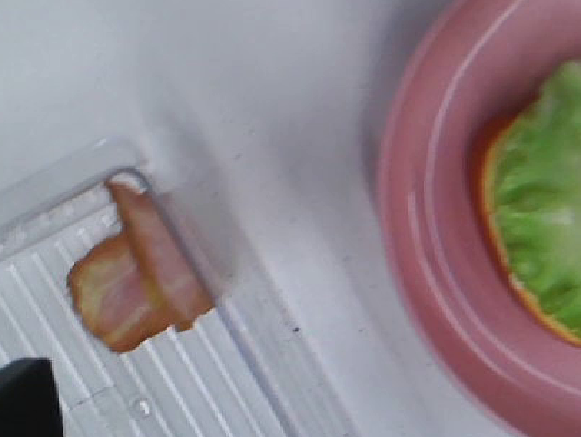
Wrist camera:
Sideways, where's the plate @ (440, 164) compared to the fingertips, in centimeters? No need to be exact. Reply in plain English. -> The side-to-side move that centers the gripper on the plate @ (440, 164) is 4 centimeters right.
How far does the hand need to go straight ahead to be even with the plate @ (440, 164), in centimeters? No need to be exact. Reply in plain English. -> Along the tool axis, the plate @ (440, 164) sits beyond the tool tip by 16 centimeters.
